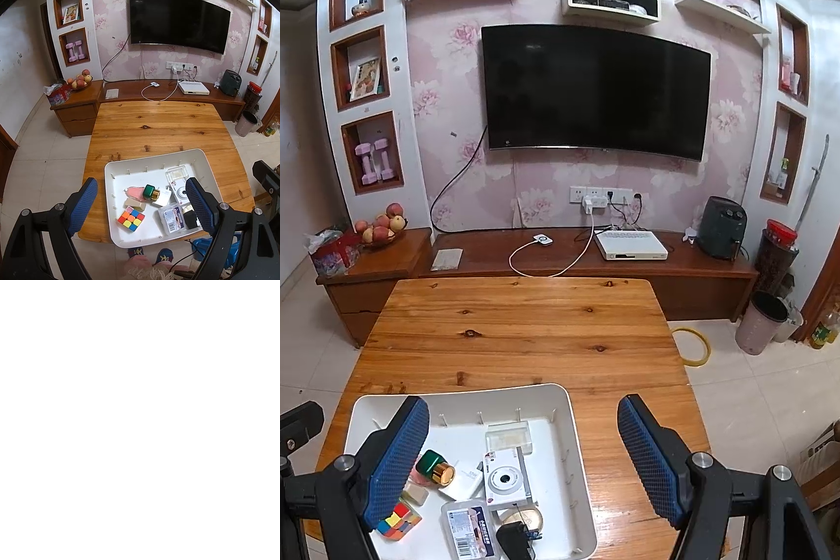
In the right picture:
- Is the spot at pixel 708,228 further back in the scene than the spot at pixel 636,386?
= yep
- Tell me how far into the scene the low wooden cabinet at 569,262 sits, measured from the camera. Report lengths in m. Digits only.
= 1.350
- What is the distance between the camera and the wooden table at 520,326 in m? Digits only.
= 0.606
- Depth of the gold cap at 443,474 from the viewer in m? Digits only.
= 0.301
- What's the spatial distance between the spot at pixel 601,465 and the wooden table at 520,326 in m? Digits only.
= 0.320
- In three-dimensional space, how far apart are the black charger at 516,542 and the bin at 760,328 in m? Digits only.
= 1.537
- How much distance lies between the white tray at 576,464 and the fruit bowl at 380,231, point to point in m? Digits only.
= 1.250
- Compared to the black charger at 516,542, how much farther from the lens is the fruit bowl at 380,231 in m? Digits only.
= 0.909
